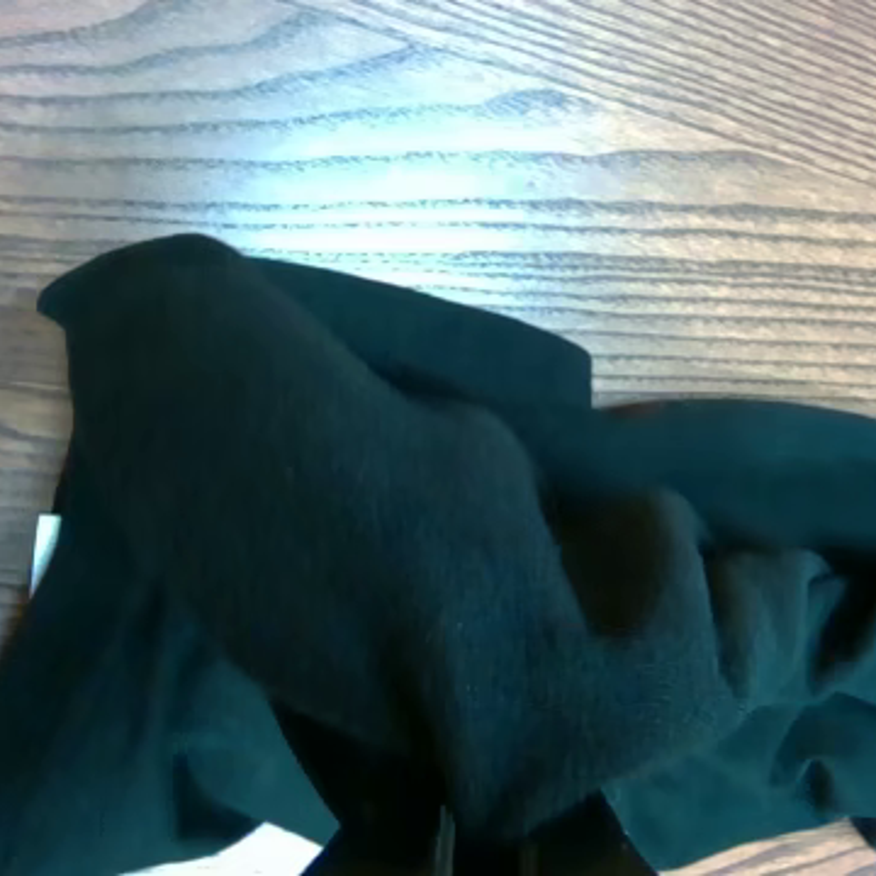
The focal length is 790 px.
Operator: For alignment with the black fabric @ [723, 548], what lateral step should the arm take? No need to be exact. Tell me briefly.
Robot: Best guess: 9 cm right.
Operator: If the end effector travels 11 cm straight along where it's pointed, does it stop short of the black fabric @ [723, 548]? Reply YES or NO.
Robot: YES
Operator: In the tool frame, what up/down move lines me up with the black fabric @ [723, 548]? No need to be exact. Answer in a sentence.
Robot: It's 10 cm down.
